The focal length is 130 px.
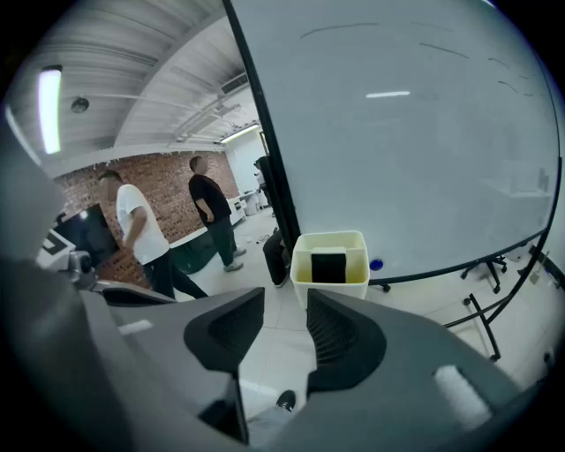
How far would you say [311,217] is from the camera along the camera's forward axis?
0.788 ft

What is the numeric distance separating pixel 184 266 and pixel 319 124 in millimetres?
2654

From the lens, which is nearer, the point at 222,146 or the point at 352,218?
the point at 352,218

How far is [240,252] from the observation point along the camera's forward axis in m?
2.121

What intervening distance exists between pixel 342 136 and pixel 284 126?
93 millimetres

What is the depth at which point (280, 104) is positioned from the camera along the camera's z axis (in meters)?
0.175

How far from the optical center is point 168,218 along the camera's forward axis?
245.4 centimetres

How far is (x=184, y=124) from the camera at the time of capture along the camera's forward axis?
2104 millimetres

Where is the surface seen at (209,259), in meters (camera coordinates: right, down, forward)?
(-1.440, 0.707, 2.361)

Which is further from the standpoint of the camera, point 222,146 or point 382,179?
point 222,146

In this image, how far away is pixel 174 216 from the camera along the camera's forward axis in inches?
102.33

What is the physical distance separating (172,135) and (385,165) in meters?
3.951

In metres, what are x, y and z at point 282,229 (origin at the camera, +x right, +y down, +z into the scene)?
(-0.001, 0.010, 0.255)

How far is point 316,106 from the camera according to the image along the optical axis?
0.164 m

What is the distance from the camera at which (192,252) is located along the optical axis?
2.079 meters

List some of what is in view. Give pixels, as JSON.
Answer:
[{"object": "box", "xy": [330, 281]}]

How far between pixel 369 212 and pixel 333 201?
0.236 feet

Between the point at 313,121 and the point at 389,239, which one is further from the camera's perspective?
the point at 389,239
